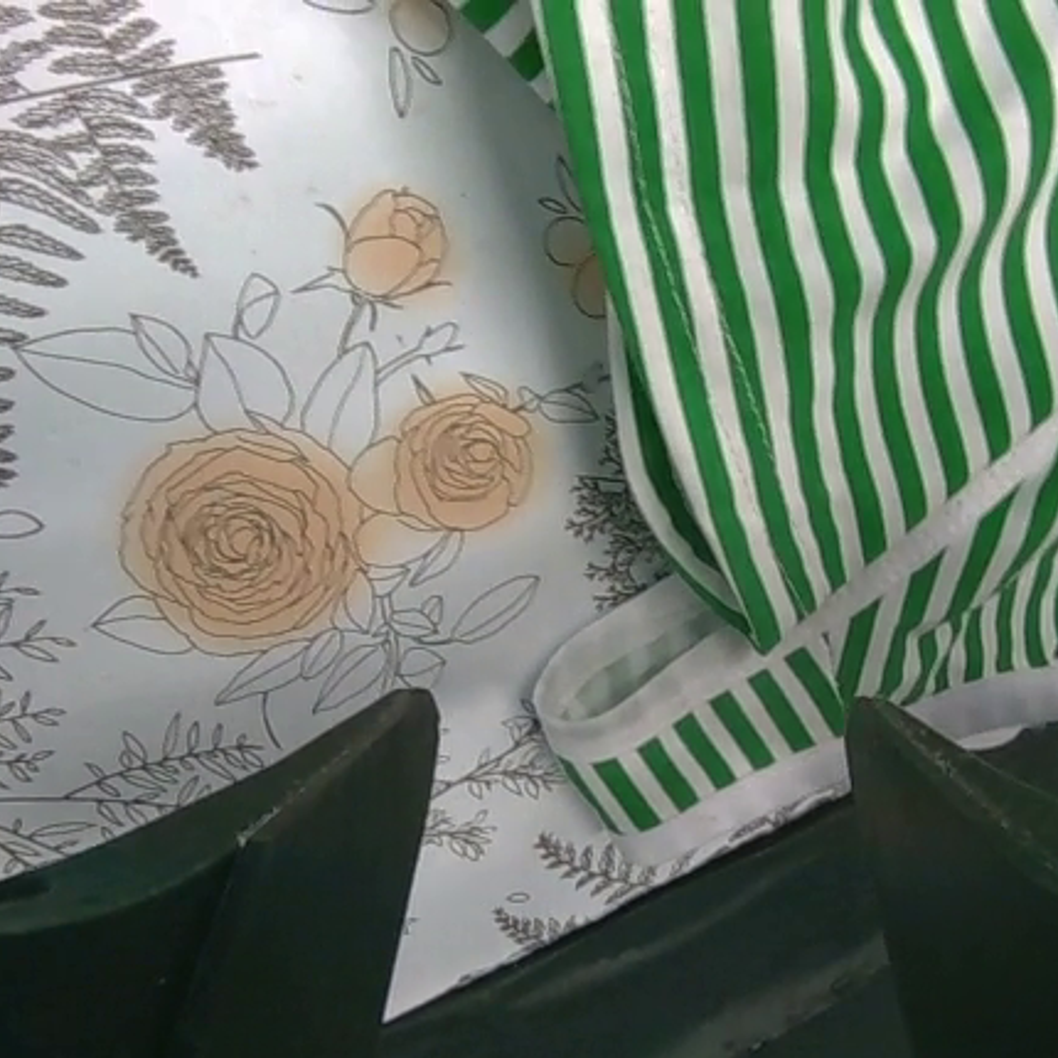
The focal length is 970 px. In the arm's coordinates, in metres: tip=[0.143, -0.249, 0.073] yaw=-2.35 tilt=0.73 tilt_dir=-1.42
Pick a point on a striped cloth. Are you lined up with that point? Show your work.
Striped cloth: at (980, 276)
Going straight down, the gripper lands at: (512, 614)
Gap right in the image ≈ 0.076 m
Gap up in the image ≈ 0.065 m
Image right, in the arm's axes = (cos(yaw), sin(yaw)) = (cos(-2.35), sin(-2.35)) = (-0.703, -0.711)
Image up, in the arm's axes = (-sin(yaw), cos(yaw)) = (0.711, -0.703)
Move = gap right · image right + gap up · image up = 0.076 · (-0.703, -0.711) + 0.065 · (0.711, -0.703) = (-0.007, -0.100) m
New position = tip + move = (0.143, -0.249) + (-0.007, -0.100) = (0.136, -0.349) m
Length of the move = √((-0.007)² + (-0.100)²) = 0.100 m
Lined up (within 0.02 m)? 0.100 ≥ 0.02, so no
